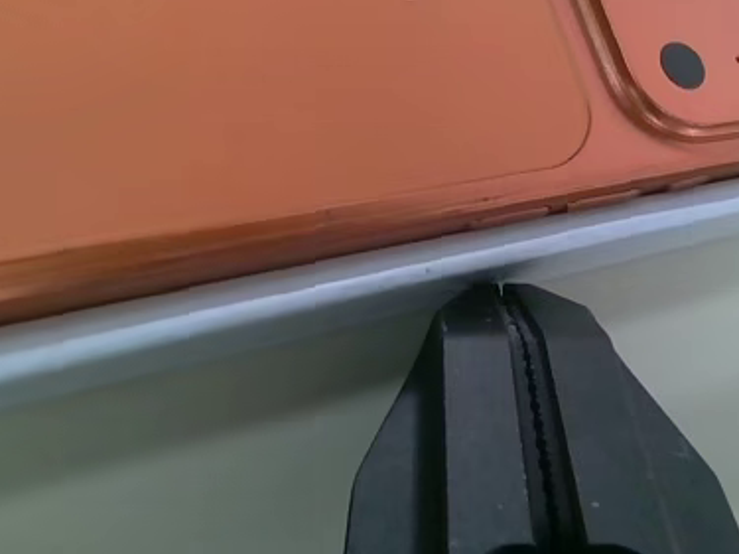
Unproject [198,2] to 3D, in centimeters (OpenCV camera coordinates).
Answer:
(-1.9, -3.0, 8.7)

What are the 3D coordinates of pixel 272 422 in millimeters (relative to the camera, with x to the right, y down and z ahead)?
(-11, 17, 94)

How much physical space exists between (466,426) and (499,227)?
0.03 meters

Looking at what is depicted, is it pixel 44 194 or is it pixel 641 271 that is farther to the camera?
pixel 641 271

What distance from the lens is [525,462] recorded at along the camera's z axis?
2.50 inches

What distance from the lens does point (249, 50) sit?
8.6cm

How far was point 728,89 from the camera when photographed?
0.319 feet

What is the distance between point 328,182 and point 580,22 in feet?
0.14

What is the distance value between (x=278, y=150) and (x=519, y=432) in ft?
0.12

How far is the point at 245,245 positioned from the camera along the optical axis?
7.8 centimetres

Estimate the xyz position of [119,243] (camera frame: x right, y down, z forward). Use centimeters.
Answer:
(-2.4, -0.3, 7.6)

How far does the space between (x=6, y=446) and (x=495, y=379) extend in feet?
0.18

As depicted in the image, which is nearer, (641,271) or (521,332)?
(521,332)

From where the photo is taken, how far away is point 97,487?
0.09m

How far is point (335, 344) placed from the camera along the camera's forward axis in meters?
0.10

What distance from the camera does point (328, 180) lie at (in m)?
0.08

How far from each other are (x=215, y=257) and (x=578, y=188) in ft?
0.14

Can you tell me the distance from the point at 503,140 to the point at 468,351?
1.09 inches

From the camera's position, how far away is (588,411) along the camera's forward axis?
2.62 inches

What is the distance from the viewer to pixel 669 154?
9.4cm
